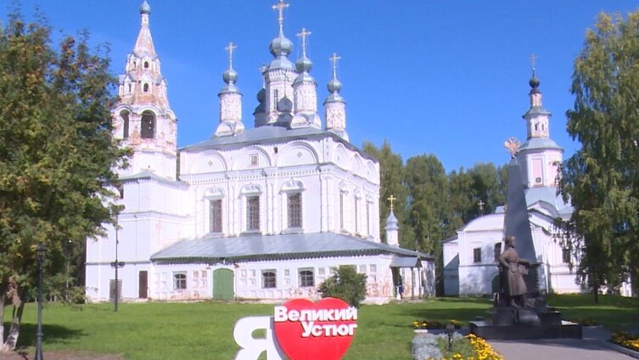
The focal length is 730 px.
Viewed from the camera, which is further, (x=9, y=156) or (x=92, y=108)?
(x=92, y=108)

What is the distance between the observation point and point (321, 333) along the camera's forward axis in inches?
496

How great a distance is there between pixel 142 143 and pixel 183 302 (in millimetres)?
11396

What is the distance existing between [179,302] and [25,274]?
1072 inches

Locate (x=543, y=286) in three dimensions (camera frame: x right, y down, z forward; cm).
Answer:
(1352, 643, 4446)

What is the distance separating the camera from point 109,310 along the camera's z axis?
118ft

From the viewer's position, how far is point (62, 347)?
700 inches

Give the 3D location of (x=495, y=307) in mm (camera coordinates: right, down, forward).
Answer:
(4415, 3211, 18497)

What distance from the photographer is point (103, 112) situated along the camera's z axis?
20279mm

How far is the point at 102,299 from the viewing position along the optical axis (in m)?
46.2

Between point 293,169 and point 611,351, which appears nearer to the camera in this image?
point 611,351

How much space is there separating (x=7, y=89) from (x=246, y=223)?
1257 inches

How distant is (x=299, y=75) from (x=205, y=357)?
40748 millimetres

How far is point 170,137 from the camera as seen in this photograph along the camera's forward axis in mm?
49609

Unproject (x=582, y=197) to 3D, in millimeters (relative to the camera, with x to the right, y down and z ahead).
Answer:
(9289, 615, 26035)

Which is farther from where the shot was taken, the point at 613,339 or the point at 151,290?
the point at 151,290

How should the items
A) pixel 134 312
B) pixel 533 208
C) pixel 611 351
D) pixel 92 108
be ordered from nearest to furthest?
pixel 611 351 < pixel 92 108 < pixel 134 312 < pixel 533 208

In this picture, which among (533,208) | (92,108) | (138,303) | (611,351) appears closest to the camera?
(611,351)

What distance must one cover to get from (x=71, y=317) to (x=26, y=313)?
3210 millimetres

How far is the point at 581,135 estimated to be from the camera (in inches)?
1061

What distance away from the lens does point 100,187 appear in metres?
18.3

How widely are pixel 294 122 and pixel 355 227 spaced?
8.36 metres

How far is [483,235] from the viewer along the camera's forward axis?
53.0 m
